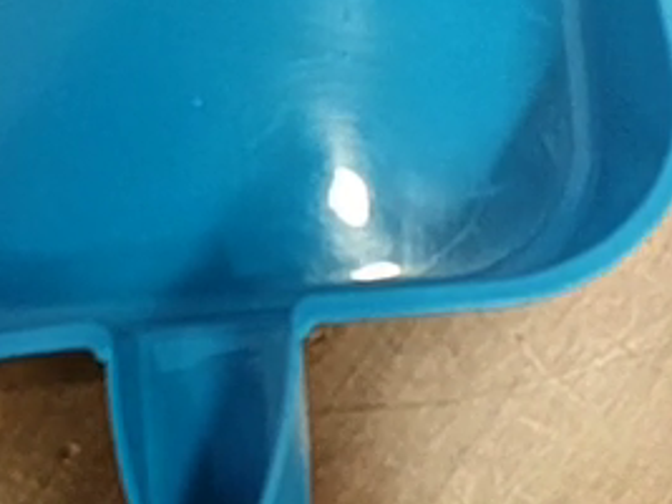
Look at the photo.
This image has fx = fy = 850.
Depth of the spot at 592,127 from the viewer?
11.2 centimeters

What's the distance from my viewpoint to the spot at 132,406?
8.8 centimeters

Tell me if the spot at 44,286 is beyond 7.2 centimeters from the camera.
yes

